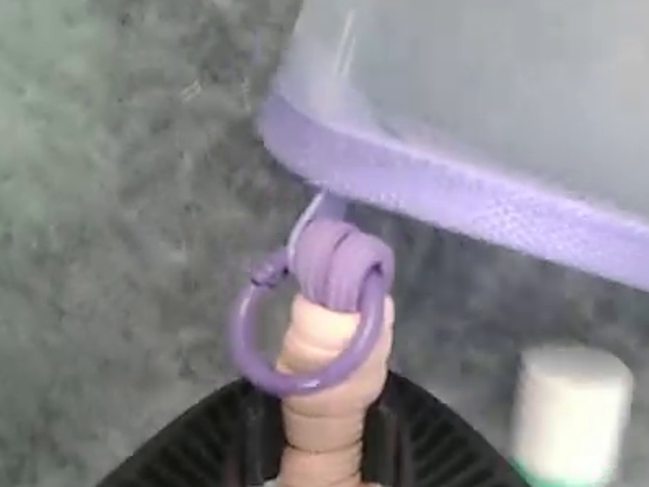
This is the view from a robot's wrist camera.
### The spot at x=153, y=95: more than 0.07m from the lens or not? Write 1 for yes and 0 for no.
1

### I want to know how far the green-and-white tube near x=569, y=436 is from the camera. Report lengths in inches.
5.2in

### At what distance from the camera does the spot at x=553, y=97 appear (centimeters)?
13.0cm

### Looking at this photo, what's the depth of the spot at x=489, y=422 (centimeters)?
15.1cm

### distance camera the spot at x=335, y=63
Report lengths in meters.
0.129m

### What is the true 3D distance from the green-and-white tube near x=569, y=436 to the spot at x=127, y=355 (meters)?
0.087m

